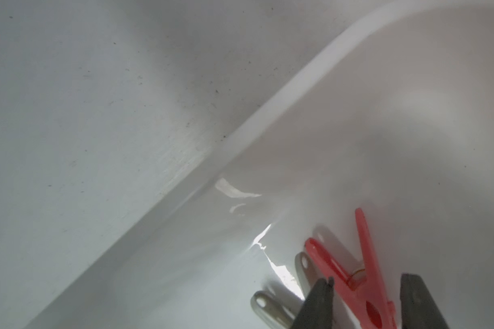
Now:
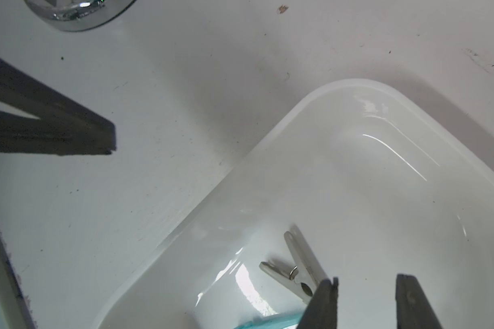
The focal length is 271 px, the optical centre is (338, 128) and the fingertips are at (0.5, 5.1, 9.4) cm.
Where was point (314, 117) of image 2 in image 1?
[356, 70]
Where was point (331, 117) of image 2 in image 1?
[383, 73]
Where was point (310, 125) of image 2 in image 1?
[351, 82]
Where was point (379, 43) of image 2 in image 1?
out of view
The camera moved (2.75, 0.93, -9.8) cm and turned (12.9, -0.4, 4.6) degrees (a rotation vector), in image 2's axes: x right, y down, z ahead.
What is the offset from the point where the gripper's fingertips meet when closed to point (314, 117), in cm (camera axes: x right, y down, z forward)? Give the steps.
In image 1: (356, 70)
Lens distortion: small
Corrected for the turn = (356, 70) rotated by (-12.9, 0.4, -4.6) degrees = (355, 131)
Parallax in x = 355 − 314 = 41 px
Pixels from centre = 355 − 338 = 17 px
Depth = (focal length × move right − pixels from centre × move ahead) ÷ parallax = (271 × 2.75 − 17 × (-9.8)) ÷ 41 = (745.25 − (-166.6)) ÷ 41 = 911.85 ÷ 41 = 22.2 cm
Right of the camera = (x − centre x) × depth ÷ focal length = (314 − 338) × 22.2 ÷ 271 = -2.0 cm
Down from the camera = (y − centre y) × depth ÷ focal length = (117 − 128) × 22.2 ÷ 271 = -0.9 cm
From the fingertips = (right, down, depth) − fingertips = (-2.0, -0.9, 22.2) − (0.5, 5.1, 9.4) = (-2.5, -6.0, 12.8) cm
Would closing now pinch that exact spot? no
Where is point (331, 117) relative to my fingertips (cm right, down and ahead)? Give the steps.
In image 1: (383, 73)
Lens distortion: small
Corrected for the turn = (383, 73) rotated by (-12.9, 0.4, -4.6) degrees = (382, 131)
Parallax in x = 382 − 331 = 51 px
Pixels from centre = 382 − 338 = 44 px
Depth = (focal length × move right − pixels from centre × move ahead) ÷ parallax = (271 × 2.75 − 44 × (-9.8)) ÷ 51 = (745.25 − (-431.2)) ÷ 51 = 1176.45 ÷ 51 = 23.1 cm
Right of the camera = (x − centre x) × depth ÷ focal length = (331 − 338) × 23.1 ÷ 271 = -0.6 cm
Down from the camera = (y − centre y) × depth ÷ focal length = (117 − 128) × 23.1 ÷ 271 = -0.9 cm
From the fingertips = (right, down, depth) − fingertips = (-0.6, -0.9, 23.1) − (0.5, 5.1, 9.4) = (-1.1, -6.0, 13.7) cm
Would closing now pinch that exact spot? no
